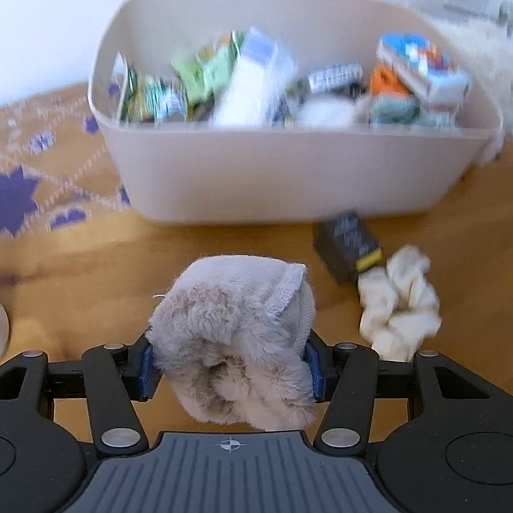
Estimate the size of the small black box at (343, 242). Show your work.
Actual span ~ 4.9 cm
Edges: (328, 219), (365, 273)
Span in the image = sqrt((365 - 328)**2 + (273 - 219)**2) = 65 px
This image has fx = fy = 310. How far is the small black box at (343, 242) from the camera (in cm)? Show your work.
Distance = focal length * actual span / span in the image = 310 * 4.9 / 65 = 23.4 cm
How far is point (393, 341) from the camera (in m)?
0.19
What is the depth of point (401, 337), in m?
0.18
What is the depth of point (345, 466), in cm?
4.6
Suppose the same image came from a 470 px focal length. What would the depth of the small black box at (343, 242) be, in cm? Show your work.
Distance = focal length * actual span / span in the image = 470 * 4.9 / 65 = 35.4 cm
